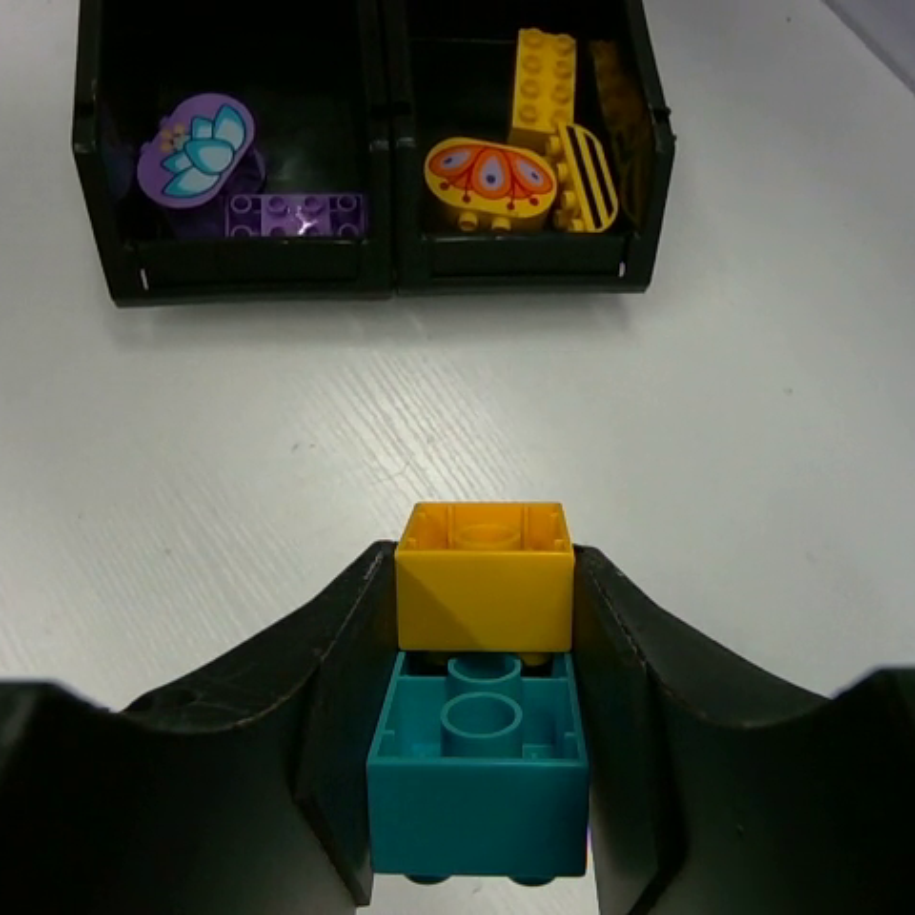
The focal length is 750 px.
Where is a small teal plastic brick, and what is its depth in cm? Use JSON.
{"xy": [479, 752], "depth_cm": 10.6}
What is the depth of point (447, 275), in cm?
33.5
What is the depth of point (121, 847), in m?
0.044
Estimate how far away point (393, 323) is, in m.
0.360
